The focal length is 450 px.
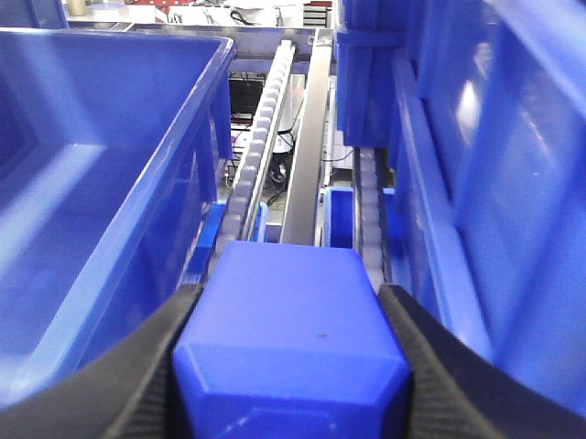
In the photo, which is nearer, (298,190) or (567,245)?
(567,245)

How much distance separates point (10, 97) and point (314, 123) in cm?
43.6

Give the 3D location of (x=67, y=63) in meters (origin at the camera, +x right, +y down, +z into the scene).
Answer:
(-0.302, -0.190, 0.610)

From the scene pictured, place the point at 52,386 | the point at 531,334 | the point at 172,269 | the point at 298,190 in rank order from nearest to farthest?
the point at 52,386
the point at 531,334
the point at 172,269
the point at 298,190

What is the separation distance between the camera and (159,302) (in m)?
0.410

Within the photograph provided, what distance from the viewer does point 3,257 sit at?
1.641 feet

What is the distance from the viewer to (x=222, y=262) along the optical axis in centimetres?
11.6

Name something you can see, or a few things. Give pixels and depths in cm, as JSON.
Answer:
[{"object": "bright blue block", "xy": [288, 330], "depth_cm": 8.6}]

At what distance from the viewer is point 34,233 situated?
1.740 ft

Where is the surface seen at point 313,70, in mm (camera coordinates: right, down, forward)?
(39, -257, 867)

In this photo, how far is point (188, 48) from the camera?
0.584m

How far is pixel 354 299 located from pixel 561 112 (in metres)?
0.145

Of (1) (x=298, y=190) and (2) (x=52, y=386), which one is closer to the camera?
(2) (x=52, y=386)

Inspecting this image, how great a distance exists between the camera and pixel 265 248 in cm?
12.3

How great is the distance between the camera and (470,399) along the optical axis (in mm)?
66

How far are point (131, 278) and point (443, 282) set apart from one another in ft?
0.702

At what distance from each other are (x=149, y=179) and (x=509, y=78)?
0.253 metres

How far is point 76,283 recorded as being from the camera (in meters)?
0.269
